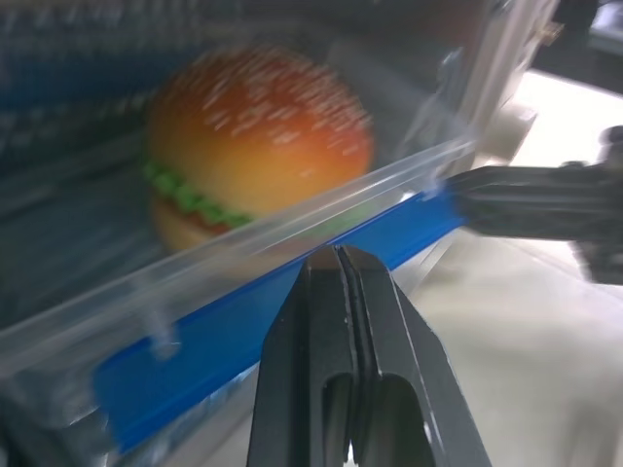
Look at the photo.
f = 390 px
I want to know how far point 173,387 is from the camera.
about 9.6 cm
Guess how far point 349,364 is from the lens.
about 6.0 cm
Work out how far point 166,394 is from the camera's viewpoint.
about 9.5 cm
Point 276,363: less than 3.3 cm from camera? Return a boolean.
false
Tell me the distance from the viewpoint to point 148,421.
about 9.3 cm
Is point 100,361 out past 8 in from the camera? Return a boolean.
false
